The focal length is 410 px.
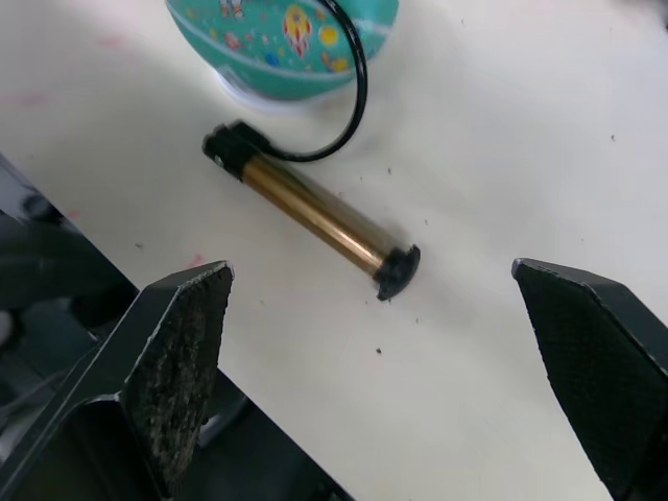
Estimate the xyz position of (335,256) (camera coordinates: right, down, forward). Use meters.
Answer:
(0.003, 0.006, 0.309)

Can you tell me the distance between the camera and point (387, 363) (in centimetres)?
28.6

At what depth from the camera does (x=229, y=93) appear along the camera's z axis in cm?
34.4

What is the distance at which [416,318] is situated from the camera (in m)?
0.297

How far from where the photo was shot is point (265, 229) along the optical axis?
0.308 metres

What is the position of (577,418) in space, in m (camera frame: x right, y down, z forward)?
(0.048, 0.033, 0.078)

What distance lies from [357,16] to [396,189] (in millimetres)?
130

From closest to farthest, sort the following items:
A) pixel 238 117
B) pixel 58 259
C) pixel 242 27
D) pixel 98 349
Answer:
pixel 98 349, pixel 242 27, pixel 238 117, pixel 58 259

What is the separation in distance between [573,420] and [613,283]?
29mm

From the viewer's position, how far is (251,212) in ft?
1.019

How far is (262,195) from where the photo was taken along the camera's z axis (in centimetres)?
30.1

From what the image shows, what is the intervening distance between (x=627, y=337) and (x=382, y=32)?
0.856ft

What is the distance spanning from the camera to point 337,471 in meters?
0.263

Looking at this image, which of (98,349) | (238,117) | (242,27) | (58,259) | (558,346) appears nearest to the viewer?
(98,349)

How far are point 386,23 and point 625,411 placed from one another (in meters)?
0.269

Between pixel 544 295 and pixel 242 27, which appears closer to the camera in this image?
pixel 544 295

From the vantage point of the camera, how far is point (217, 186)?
31.4 centimetres

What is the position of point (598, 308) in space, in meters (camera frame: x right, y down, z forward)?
(0.047, 0.011, 0.070)

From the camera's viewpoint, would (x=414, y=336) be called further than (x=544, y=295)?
Yes

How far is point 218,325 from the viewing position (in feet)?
0.304

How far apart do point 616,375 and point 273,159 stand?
286 mm

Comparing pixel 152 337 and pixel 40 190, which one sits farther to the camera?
pixel 40 190

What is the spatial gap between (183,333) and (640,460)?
78 mm
